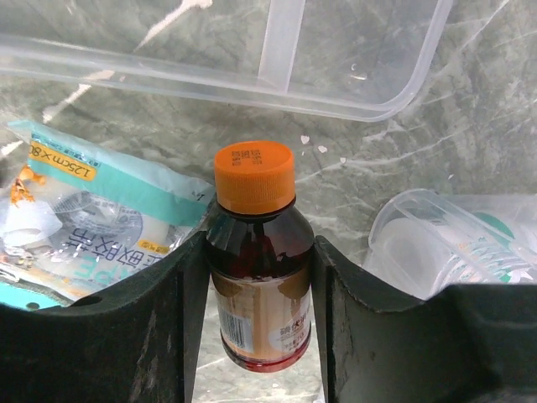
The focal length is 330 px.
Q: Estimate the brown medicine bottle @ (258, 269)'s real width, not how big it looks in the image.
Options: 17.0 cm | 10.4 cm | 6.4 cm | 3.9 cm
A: 3.9 cm
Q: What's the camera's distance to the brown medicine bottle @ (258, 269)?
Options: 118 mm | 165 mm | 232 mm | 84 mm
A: 118 mm
